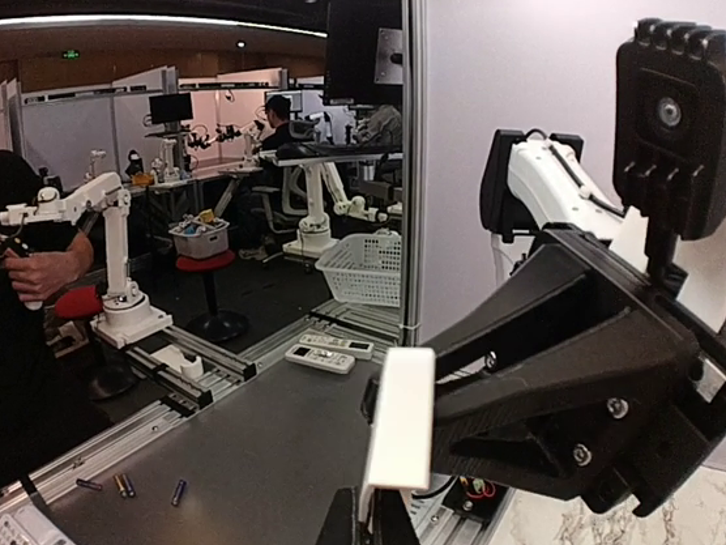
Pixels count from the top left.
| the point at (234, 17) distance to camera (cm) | 416 |
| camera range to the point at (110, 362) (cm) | 202 |
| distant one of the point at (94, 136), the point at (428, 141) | point at (94, 136) |
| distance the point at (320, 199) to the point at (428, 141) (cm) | 69 |
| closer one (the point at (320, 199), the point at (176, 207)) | point at (320, 199) |
